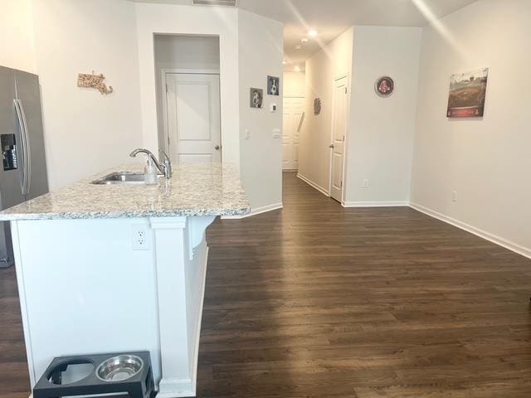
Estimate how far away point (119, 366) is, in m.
1.523
